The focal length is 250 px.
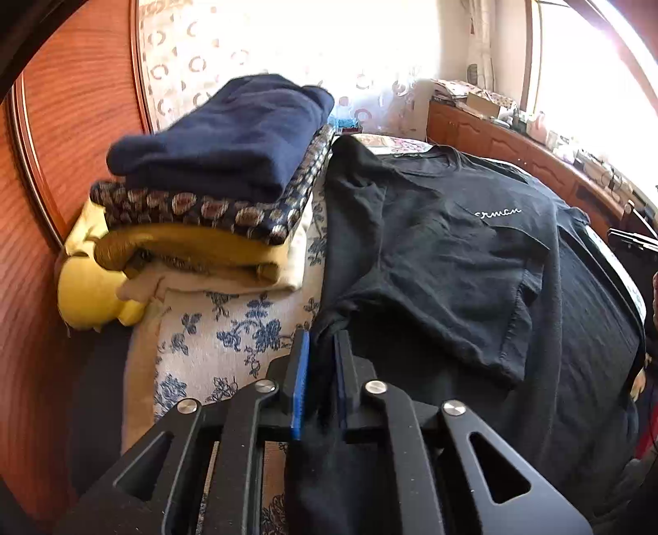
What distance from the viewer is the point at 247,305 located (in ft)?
0.575

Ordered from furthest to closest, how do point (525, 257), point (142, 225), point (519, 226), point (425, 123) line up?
point (425, 123), point (519, 226), point (525, 257), point (142, 225)

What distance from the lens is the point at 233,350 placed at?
151 mm

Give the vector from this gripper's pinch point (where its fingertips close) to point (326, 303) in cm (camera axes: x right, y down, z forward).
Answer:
(0.2, -1.8, 3.4)

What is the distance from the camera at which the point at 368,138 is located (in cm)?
126.7

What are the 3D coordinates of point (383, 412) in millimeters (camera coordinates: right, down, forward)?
(18, 40, 66)

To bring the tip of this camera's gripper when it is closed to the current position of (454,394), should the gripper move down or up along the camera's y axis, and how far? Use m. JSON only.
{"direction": "down", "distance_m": 0.030}

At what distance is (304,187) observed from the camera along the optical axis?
17.6cm

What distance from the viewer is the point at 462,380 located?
123mm

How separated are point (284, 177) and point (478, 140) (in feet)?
6.253

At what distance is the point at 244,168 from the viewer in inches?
5.46

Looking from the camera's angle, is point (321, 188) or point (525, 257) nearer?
point (525, 257)

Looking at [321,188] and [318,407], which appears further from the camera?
[321,188]

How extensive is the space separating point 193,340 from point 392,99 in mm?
2219

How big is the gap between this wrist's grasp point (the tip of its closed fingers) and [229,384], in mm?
63

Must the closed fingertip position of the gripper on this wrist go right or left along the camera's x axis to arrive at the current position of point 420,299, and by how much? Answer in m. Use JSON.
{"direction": "right", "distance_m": 0.064}

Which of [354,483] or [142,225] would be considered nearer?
[354,483]

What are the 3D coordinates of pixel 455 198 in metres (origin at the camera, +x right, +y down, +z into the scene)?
(0.166, -0.099, 0.277)

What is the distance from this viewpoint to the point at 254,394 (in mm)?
74

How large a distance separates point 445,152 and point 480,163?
0.081 m

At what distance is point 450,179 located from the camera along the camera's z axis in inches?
12.46

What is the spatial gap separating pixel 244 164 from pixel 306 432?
0.494ft

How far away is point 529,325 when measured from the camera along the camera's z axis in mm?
145

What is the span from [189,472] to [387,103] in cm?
227.6

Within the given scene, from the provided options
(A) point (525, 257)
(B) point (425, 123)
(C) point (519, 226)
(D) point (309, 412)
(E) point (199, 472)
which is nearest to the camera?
(E) point (199, 472)

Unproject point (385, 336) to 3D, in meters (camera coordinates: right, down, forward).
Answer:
(0.037, 0.035, 0.146)

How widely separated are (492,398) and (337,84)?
83.57 inches
